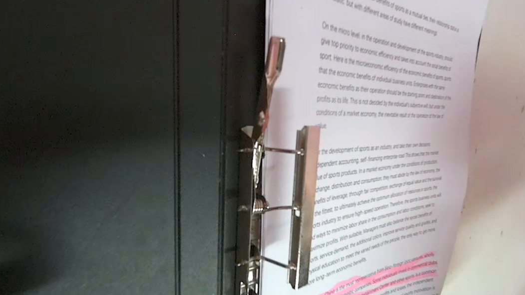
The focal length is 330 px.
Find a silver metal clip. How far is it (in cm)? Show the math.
Pixel: (252, 202)
Edges: (239, 188), (315, 190)
Span in pixels = √((315 - 239)² + (190 - 188)²) = 76 px
Actual span ≈ 3.4 cm
Depth = focal length · actual span / span in pixels = 330 · 3.4 / 76 = 14.8 cm
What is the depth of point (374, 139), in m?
0.207
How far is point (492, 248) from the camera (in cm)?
38.8
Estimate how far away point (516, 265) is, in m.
0.460
